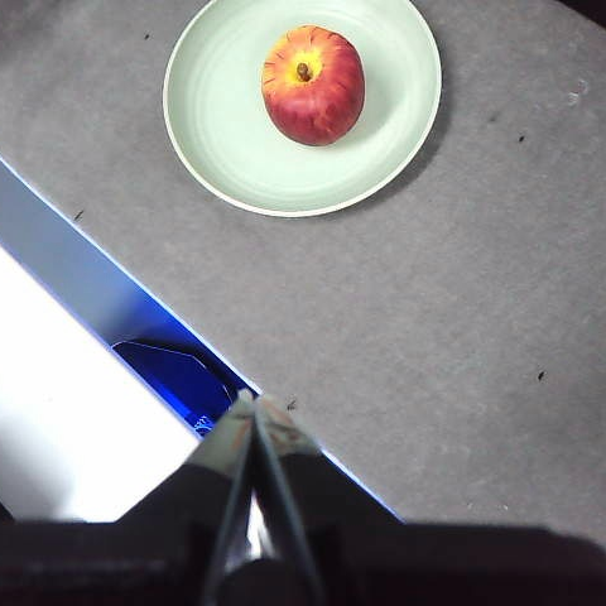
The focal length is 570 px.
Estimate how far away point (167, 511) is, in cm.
8.1
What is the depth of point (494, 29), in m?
0.424
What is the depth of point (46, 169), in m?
0.453
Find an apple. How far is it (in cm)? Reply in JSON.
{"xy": [313, 82], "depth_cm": 36.4}
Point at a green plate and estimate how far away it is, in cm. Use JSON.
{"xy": [226, 139], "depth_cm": 43.5}
